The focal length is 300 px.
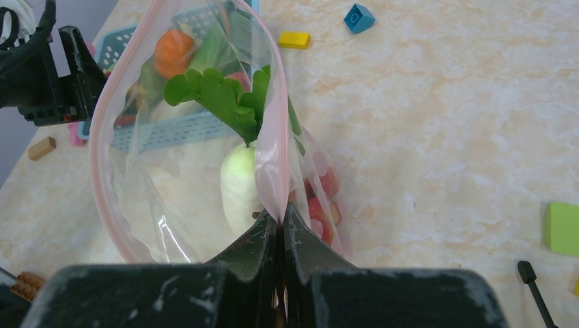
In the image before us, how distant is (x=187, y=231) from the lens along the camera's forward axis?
17.15 inches

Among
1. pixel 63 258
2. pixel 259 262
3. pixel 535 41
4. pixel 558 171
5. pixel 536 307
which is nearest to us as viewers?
pixel 259 262

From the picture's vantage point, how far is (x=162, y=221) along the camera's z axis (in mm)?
446

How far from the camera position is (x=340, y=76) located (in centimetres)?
46.1

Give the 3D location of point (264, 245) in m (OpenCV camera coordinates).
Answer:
(-0.008, 0.024, 0.090)

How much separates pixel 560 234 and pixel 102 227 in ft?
2.024

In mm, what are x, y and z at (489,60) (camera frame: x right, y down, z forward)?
(280, -148, 409)

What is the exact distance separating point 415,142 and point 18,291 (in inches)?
25.53

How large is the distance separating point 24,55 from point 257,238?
1.123 feet

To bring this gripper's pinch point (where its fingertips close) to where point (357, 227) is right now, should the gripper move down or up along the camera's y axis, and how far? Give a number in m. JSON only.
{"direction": "down", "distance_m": 0.058}

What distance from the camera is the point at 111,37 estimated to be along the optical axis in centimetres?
51.3

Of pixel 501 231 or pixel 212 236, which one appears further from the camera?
pixel 212 236

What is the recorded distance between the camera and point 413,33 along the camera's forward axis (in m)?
0.455

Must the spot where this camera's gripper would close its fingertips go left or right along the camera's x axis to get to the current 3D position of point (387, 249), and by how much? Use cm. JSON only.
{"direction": "right", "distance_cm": 12.3}

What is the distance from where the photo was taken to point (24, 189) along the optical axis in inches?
21.87

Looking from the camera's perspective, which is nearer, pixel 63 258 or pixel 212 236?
pixel 212 236

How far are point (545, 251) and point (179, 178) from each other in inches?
19.16

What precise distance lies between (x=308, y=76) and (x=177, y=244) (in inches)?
12.86

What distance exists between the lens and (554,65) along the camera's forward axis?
1.260 feet

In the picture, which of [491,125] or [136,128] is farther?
[136,128]

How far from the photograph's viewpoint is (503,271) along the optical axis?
1.055ft

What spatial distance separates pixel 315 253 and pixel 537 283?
35.6 cm

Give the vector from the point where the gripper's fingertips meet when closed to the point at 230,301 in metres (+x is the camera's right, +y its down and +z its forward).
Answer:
(-0.004, -0.002, -0.110)

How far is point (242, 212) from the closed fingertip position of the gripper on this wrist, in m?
0.135

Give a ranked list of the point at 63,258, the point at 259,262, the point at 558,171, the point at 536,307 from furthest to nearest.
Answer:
the point at 63,258, the point at 558,171, the point at 536,307, the point at 259,262

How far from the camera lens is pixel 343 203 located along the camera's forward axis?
15.43 inches

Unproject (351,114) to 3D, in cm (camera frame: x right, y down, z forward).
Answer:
(9.0, -7.6, 43.4)
